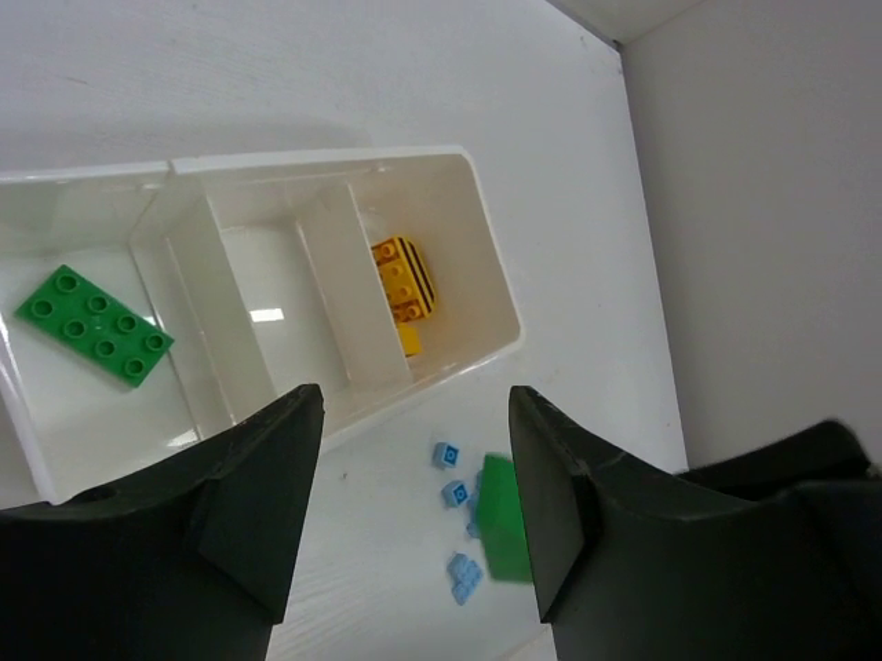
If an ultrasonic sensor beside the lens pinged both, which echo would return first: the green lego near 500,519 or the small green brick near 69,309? the small green brick
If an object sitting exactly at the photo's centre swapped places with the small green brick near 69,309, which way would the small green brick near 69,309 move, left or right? right
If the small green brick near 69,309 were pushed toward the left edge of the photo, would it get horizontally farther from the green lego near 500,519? yes
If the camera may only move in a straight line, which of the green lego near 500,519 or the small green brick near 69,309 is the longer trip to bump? the green lego
